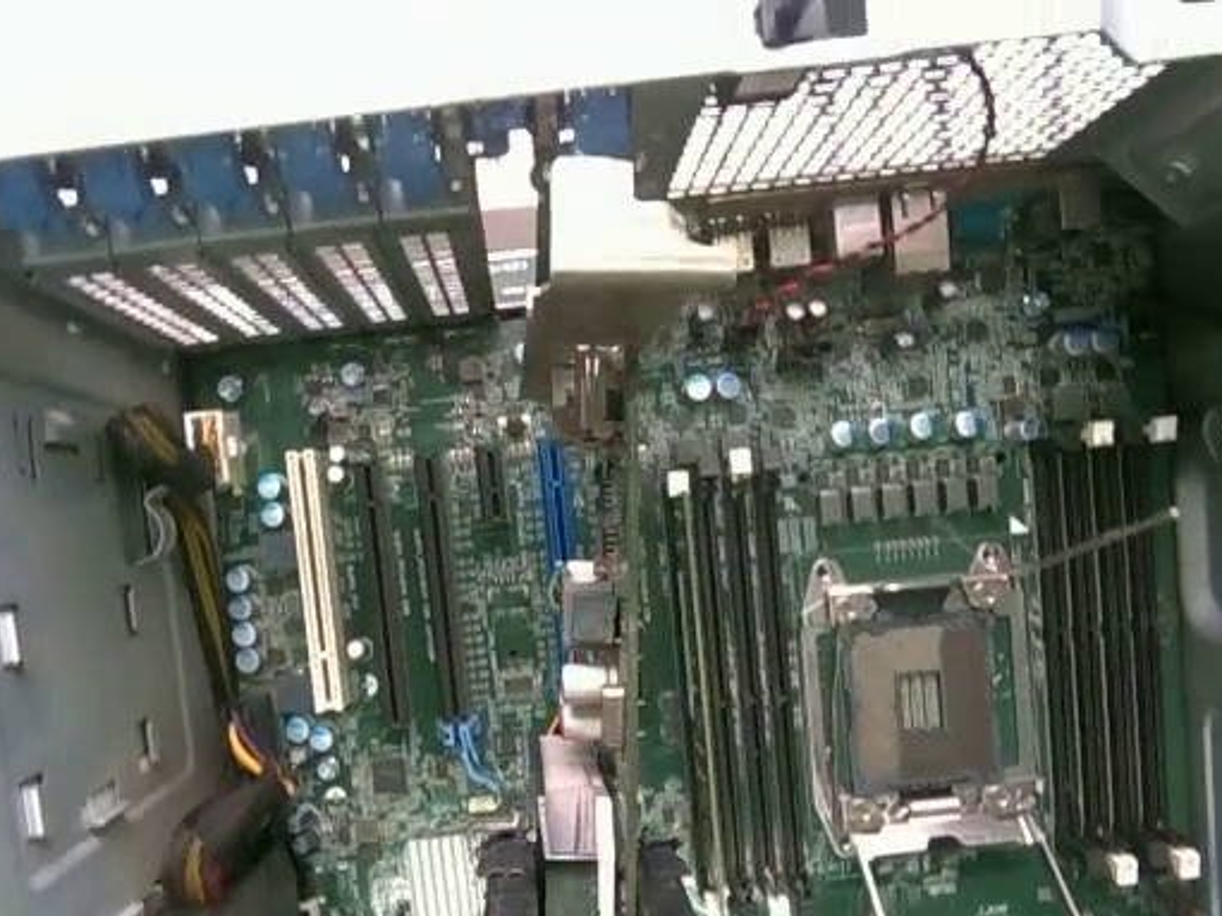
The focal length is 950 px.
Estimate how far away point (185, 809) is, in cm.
28.6
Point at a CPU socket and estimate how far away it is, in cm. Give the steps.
Position in the image: (917, 668)
Edges: (907, 582), (932, 839)
Apparent size = sqrt((932 - 907)**2 + (839 - 582)**2) = 258 px
Physical size ~ 8.6 cm
Depth = focal length * physical size / apparent size = 950 * 8.6 / 258 = 31.7 cm
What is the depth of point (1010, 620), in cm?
31.6
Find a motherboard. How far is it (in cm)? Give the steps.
Position in the image: (874, 520)
Edges: (286, 723), (1176, 612)
Apparent size = sqrt((1176 - 286)**2 + (723 - 612)**2) = 897 px
Physical size ~ 30.3 cm
Depth = focal length * physical size / apparent size = 950 * 30.3 / 897 = 32.1 cm
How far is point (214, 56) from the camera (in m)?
0.16
